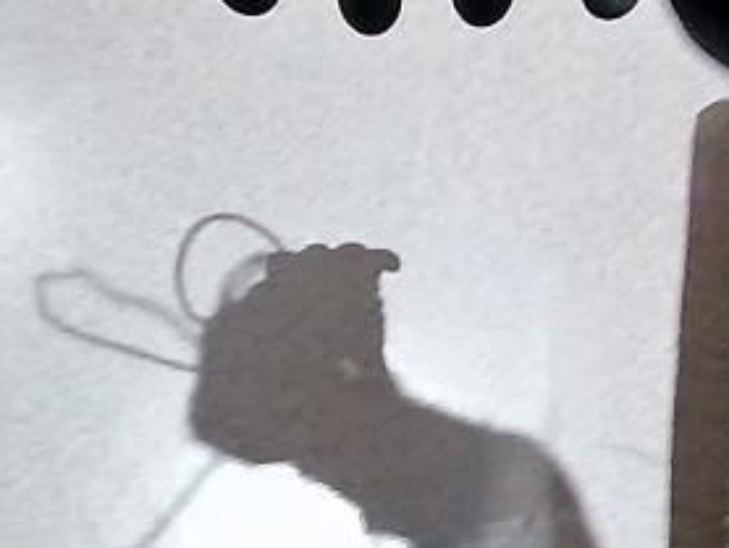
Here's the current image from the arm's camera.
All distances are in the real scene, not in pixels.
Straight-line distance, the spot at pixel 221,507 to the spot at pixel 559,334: 24.2 cm.
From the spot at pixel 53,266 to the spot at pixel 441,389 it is 26.0 cm.
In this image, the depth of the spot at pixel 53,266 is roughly 52.7 cm.
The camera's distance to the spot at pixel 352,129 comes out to 55.8 cm.
